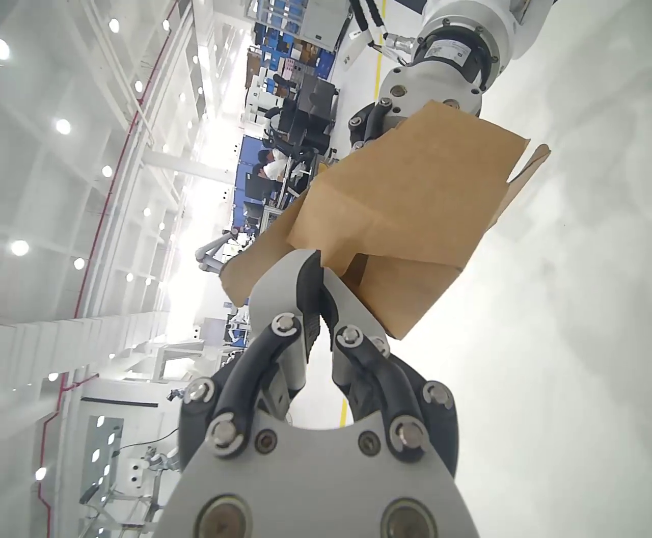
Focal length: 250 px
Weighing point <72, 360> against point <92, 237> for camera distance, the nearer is point <72, 360>.
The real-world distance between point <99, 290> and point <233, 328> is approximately 12.1 feet.
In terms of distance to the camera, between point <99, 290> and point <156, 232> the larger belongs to point <156, 232>.
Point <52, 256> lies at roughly 16.3 feet from the camera.
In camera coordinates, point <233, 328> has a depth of 25.0 feet.
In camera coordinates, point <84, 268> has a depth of 19.7 feet.
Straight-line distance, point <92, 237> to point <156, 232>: 6.5 feet.
